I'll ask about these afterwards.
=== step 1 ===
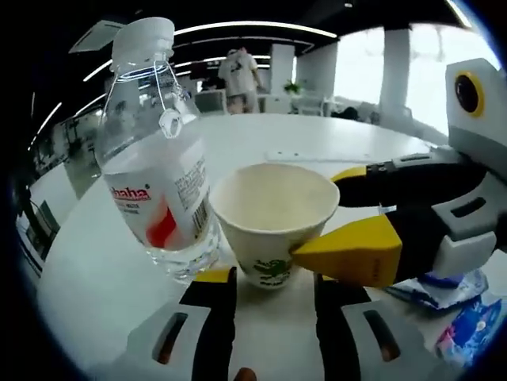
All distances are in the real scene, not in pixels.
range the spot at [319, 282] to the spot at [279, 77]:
573.1 centimeters.
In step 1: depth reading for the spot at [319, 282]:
8.2 centimeters.
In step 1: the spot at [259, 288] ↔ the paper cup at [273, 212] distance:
6.5 centimeters.
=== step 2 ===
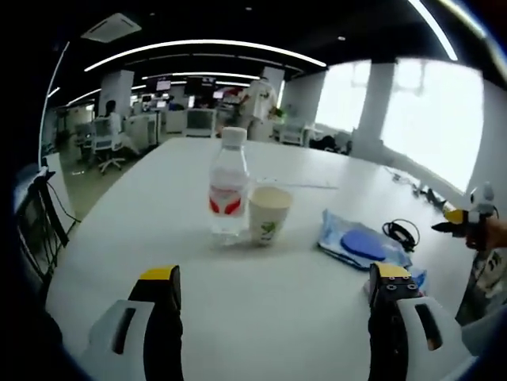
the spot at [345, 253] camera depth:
27.3 centimeters.
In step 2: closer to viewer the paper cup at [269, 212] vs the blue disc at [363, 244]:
The paper cup.
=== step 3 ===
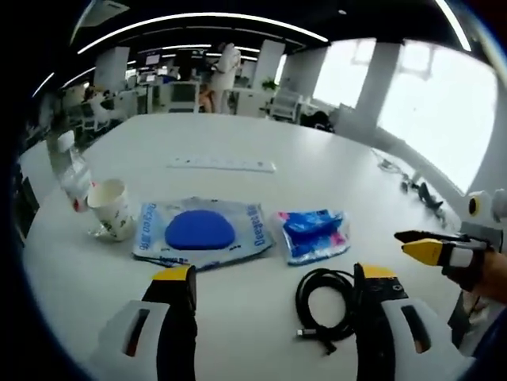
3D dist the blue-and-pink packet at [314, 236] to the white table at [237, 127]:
60.6 centimeters.
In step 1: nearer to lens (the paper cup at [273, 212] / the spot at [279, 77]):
The paper cup at [273, 212].
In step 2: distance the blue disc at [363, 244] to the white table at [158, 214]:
41.8 centimeters.
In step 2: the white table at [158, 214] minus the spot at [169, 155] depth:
-30.5 centimeters.
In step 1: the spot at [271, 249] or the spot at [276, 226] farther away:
The spot at [276, 226].
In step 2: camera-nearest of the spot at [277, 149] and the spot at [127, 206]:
The spot at [127, 206].
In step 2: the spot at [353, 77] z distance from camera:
272.9 centimeters.
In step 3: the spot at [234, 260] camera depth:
22.7 centimeters.
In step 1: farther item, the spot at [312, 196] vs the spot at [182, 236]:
The spot at [312, 196].
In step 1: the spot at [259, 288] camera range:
12.2 centimeters.
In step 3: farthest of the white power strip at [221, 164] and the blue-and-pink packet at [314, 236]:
The white power strip.
